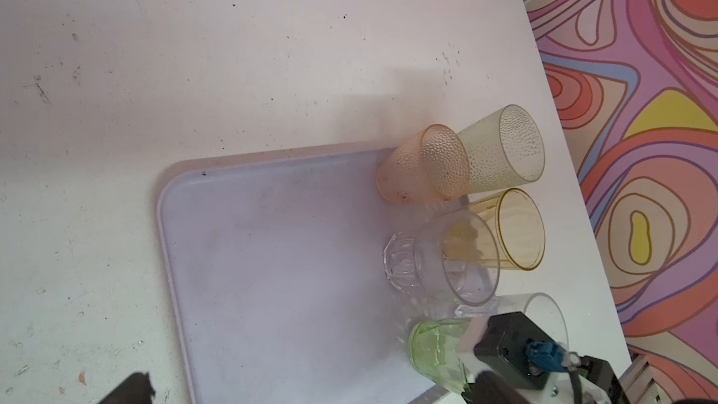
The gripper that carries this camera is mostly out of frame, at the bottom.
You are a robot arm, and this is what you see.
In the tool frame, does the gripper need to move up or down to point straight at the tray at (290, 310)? Down
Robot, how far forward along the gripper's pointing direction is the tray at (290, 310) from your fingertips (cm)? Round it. 17 centimetres
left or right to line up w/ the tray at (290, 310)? Left
